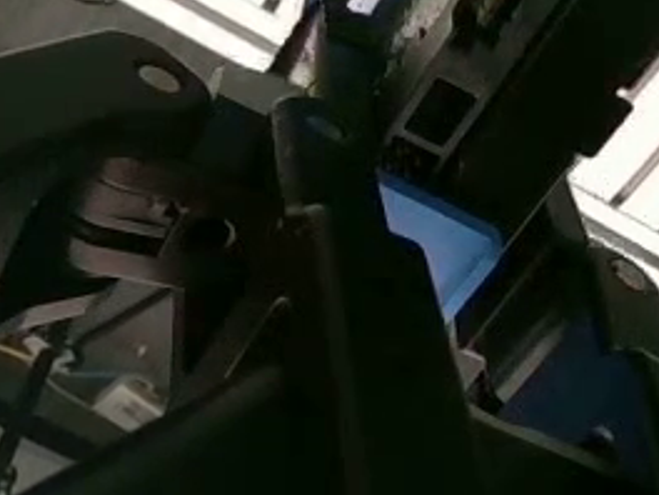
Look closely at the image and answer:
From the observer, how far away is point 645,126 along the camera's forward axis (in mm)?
565

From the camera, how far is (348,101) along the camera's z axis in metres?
0.133

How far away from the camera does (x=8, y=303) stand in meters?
0.101

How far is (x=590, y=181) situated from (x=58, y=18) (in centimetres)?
107.4

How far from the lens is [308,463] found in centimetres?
7.8

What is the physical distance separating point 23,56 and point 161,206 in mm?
21

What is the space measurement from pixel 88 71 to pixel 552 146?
0.056 meters

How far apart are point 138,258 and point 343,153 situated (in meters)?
0.026

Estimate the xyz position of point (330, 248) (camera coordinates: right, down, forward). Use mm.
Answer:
(0, 0, 93)

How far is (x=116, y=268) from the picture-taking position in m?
0.110

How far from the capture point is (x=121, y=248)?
0.108m

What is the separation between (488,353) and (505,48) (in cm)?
4.1

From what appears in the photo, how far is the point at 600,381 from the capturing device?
10.8 centimetres

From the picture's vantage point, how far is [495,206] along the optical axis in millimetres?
126

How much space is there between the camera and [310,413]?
81 mm

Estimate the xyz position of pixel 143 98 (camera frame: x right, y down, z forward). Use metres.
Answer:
(-0.020, -0.016, 0.105)

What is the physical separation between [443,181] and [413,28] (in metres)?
0.025

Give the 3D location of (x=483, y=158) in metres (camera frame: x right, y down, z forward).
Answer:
(0.019, -0.011, 0.123)
